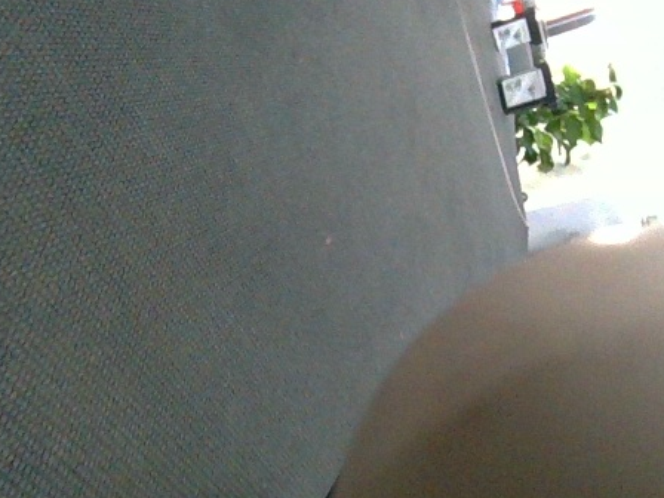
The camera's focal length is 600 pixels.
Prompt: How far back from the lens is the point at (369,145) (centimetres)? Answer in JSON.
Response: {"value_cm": 40.5}

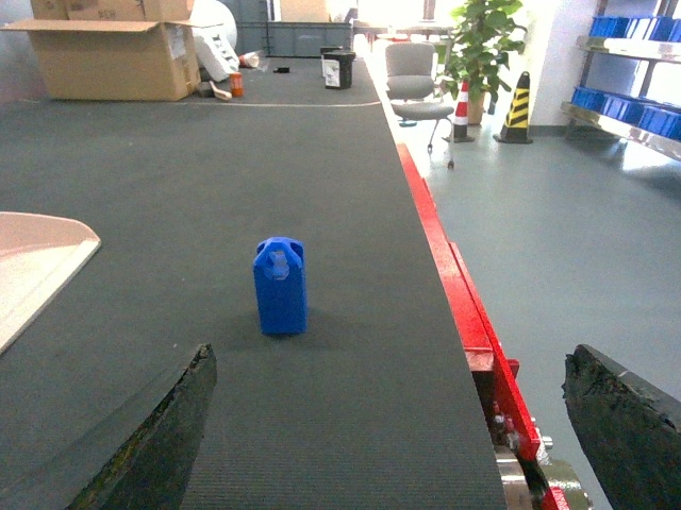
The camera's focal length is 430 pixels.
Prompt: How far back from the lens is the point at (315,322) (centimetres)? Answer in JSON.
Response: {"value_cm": 44.1}

